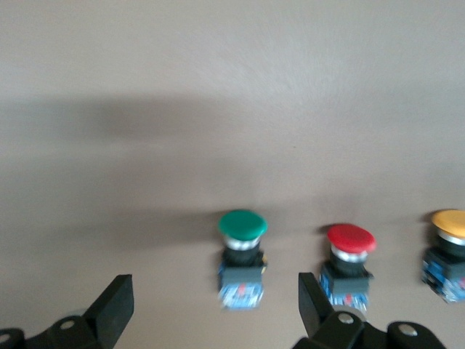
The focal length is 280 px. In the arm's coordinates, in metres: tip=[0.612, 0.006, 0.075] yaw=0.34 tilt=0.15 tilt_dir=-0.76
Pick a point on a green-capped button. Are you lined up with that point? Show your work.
Green-capped button: at (242, 256)
Going straight down, the gripper lands at: (214, 223)
Offset right in the picture ≈ 0.021 m
Offset up in the picture ≈ -0.018 m
Picture right, in the arm's axes = (cos(yaw), sin(yaw)) = (cos(0.34), sin(0.34)) = (0.943, 0.333)
Picture up, in the arm's axes = (-sin(yaw), cos(yaw)) = (-0.333, 0.943)
Move = offset right × picture right + offset up × picture up = 0.021 × (0.943, 0.333) + (-0.018) × (-0.333, 0.943) = (0.026, -0.010) m
Target = tip + move = (0.612, 0.006) + (0.026, -0.010) = (0.638, -0.004) m
Length of the move = √(0.026² + (-0.010)²) = 0.028 m
Lined up (within 0.02 m)? 0.028 ≥ 0.02, so no
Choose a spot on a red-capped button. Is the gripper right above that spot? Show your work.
Red-capped button: at (350, 251)
Going straight down, the gripper lands at: (214, 223)
Offset right in the picture ≈ 0.108 m
Offset up in the picture ≈ -0.017 m
Picture right, in the arm's axes = (cos(yaw), sin(yaw)) = (cos(0.34), sin(0.34)) = (0.943, 0.333)
Picture up, in the arm's axes = (-sin(yaw), cos(yaw)) = (-0.333, 0.943)
Move = offset right × picture right + offset up × picture up = 0.108 × (0.943, 0.333) + (-0.017) × (-0.333, 0.943) = (0.108, 0.020) m
Target = tip + move = (0.612, 0.006) + (0.108, 0.020) = (0.720, 0.026) m
Length of the move = √(0.108² + 0.020²) = 0.110 m
Lined up (within 0.02 m)? 0.110 ≥ 0.02, so no
